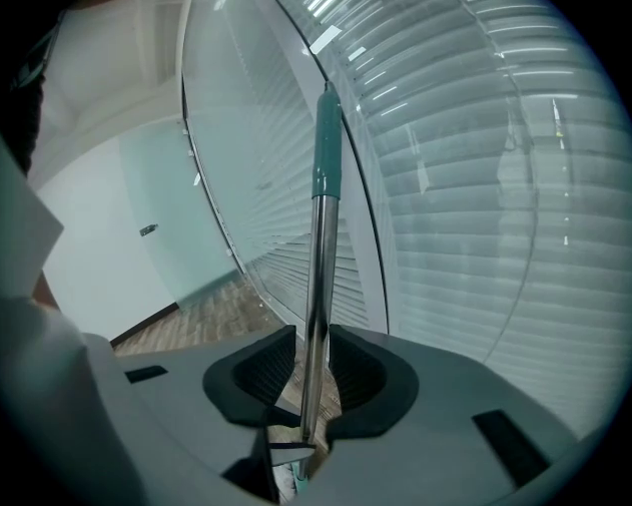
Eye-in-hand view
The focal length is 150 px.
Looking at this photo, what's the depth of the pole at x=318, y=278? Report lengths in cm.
10.3 cm
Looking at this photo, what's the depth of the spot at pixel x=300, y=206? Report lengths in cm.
28.1 cm
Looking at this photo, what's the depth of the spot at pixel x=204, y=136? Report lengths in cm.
56.1 cm
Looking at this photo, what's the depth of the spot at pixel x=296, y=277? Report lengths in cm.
46.6 cm
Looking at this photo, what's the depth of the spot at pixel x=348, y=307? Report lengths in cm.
32.0 cm
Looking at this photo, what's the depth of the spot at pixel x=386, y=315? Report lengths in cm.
21.0 cm
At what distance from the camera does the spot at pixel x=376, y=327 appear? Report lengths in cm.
23.3 cm
